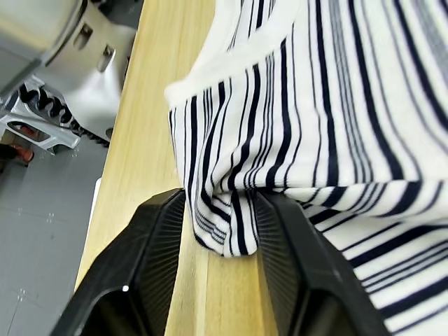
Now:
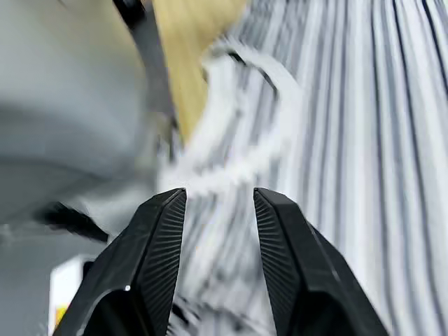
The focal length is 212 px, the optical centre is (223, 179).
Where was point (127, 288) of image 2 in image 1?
on the gripper
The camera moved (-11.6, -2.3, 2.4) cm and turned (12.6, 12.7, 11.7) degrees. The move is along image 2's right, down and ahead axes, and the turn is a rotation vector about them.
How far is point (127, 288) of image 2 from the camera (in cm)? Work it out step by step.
Match in image 1: it moves with the camera, so can't triangulate
Depth by eye ≈ 5.2 cm
